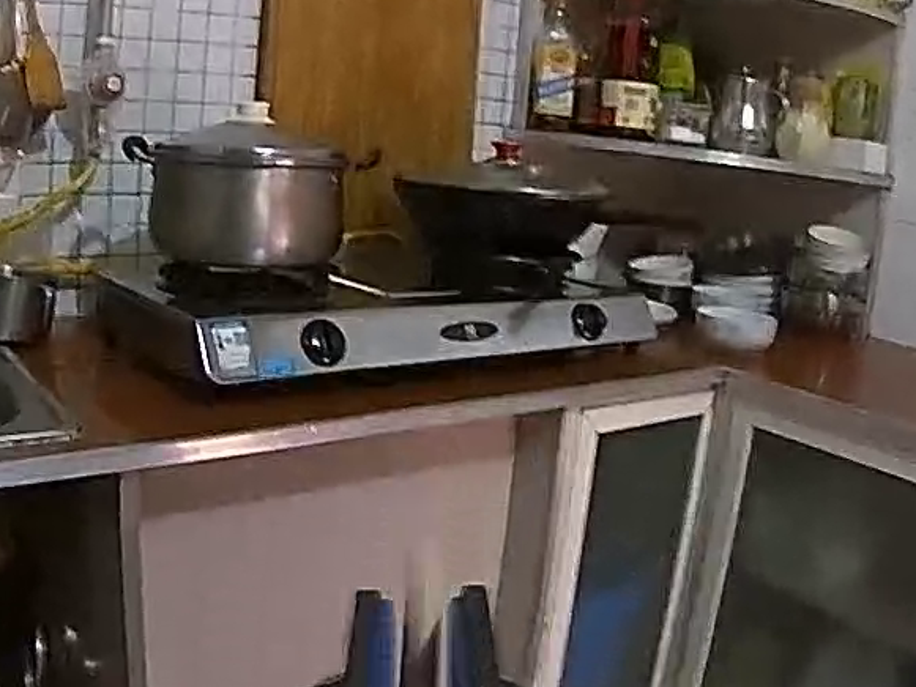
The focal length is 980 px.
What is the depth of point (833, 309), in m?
1.694
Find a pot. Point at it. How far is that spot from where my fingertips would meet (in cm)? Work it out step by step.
Where the fingertips would meet: pixel (416, 635), depth ~ 13.1 cm
Pot: pixel (238, 191), depth ~ 108.5 cm
Ahead = object depth - fingertip depth = 108.5 - 13.1 = 95.4 cm
Right of the fingertips ~ -20.4 cm
Down from the fingertips ~ -25.2 cm
Distance = sqrt(ahead**2 + right**2 + down**2) = sqrt(95.4**2 + (-20.4)**2 + (-25.2)**2) = 100.8 cm
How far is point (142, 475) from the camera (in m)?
0.909
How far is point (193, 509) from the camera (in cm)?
96.3
